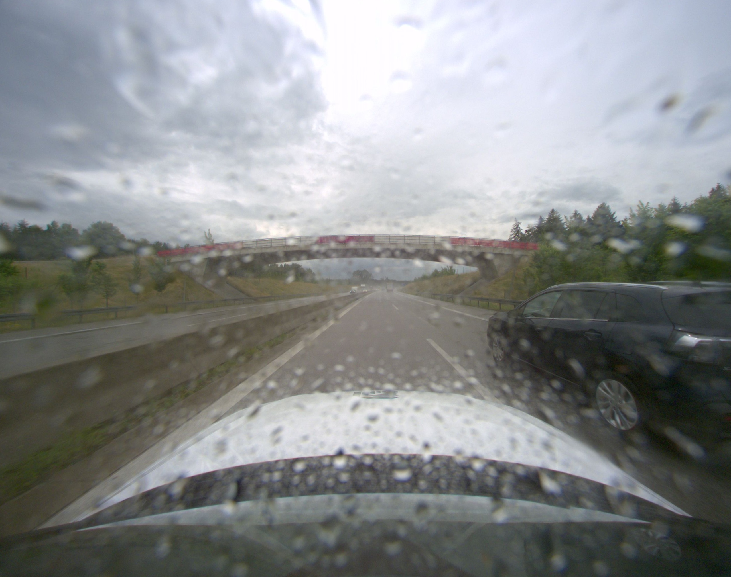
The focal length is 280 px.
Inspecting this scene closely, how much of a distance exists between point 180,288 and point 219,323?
31311 millimetres

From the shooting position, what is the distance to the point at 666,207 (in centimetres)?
1140

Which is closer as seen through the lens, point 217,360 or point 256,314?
point 217,360

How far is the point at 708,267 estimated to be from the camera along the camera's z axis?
9741 mm

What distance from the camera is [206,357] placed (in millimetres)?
5254

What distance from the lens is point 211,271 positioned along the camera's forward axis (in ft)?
130

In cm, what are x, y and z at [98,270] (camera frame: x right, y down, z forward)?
(-2010, -132, 2128)

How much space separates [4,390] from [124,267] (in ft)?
127

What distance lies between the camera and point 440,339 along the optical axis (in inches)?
306

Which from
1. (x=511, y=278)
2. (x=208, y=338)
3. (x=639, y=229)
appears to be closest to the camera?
(x=208, y=338)

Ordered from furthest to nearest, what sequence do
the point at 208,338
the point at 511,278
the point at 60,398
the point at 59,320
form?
the point at 511,278 > the point at 59,320 > the point at 208,338 > the point at 60,398

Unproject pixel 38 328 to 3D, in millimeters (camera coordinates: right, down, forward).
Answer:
(-15257, 1840, 13306)

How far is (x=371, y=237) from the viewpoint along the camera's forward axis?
36.8 m

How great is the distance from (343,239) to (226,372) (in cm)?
3233

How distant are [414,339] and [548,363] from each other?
4.35 meters

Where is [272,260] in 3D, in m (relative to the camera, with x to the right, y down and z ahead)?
(-12.97, -3.91, 39.18)

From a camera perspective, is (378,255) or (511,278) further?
(378,255)

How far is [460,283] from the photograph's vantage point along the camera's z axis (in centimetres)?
4552

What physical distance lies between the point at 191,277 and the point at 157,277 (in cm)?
1238

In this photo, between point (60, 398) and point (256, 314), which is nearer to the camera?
point (60, 398)

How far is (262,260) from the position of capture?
130ft

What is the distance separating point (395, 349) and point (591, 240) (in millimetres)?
16064

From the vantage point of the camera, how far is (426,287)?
44581 mm
